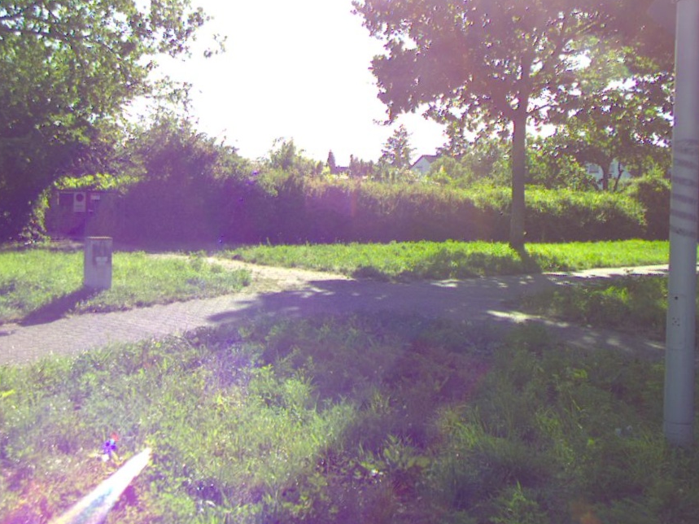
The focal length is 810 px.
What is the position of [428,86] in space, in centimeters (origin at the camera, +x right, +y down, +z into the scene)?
(170, -371, 1802)

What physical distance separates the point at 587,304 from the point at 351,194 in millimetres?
16787

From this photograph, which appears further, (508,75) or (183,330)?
(508,75)

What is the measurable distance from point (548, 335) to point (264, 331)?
2.98 meters

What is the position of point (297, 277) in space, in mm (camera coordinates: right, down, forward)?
(-892, 240, 13513)

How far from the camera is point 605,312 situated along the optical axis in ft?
35.1

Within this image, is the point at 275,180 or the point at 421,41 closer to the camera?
the point at 421,41

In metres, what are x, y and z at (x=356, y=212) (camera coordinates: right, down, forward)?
(0.17, -1.60, 27.34)

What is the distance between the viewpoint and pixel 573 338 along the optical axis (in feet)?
29.1

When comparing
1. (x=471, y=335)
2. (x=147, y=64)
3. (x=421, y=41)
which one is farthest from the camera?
(x=421, y=41)

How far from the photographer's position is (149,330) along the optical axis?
8.27 metres

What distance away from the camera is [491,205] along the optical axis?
31539mm

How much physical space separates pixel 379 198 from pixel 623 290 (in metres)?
15.9

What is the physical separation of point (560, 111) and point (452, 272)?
26.3 feet

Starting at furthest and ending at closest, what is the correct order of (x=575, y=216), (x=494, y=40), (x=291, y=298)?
(x=575, y=216), (x=494, y=40), (x=291, y=298)

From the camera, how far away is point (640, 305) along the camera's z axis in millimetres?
11376

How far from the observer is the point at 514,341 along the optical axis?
7932 mm

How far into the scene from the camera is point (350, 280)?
13.4 meters

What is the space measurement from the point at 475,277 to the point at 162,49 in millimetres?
6591

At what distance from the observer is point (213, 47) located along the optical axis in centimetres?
1306

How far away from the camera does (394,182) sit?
29.8 m

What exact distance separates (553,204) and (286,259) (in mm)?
18345

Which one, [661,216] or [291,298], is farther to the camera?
[661,216]
